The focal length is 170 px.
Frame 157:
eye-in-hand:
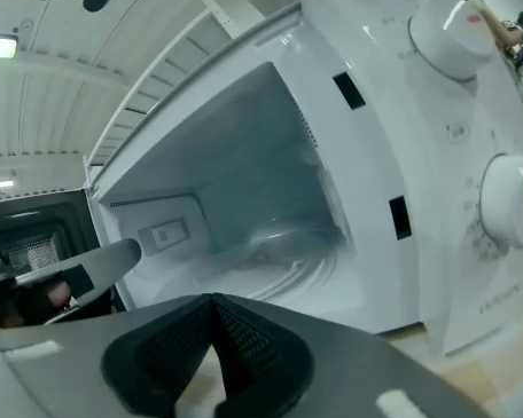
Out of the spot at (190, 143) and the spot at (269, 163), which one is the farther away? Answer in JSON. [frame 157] {"value": "spot at (269, 163)"}
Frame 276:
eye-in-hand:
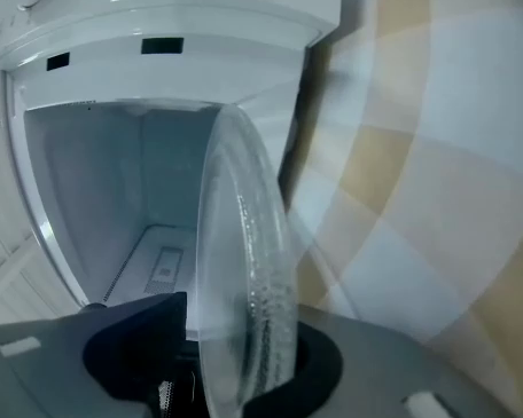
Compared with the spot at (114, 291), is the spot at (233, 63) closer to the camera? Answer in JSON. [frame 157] {"value": true}
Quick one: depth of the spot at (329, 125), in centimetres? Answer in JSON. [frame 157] {"value_cm": 9.8}
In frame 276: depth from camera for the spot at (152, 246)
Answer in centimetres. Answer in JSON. {"value_cm": 33.9}
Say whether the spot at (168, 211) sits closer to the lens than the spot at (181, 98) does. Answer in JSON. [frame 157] {"value": false}
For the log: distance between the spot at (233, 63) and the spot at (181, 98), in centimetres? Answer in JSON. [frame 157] {"value_cm": 5.0}
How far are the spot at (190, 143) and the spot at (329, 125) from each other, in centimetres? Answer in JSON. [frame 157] {"value_cm": 13.8}
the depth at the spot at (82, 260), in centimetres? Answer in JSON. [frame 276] {"value_cm": 13.9}
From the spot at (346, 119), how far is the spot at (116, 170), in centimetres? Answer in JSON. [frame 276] {"value_cm": 32.3}
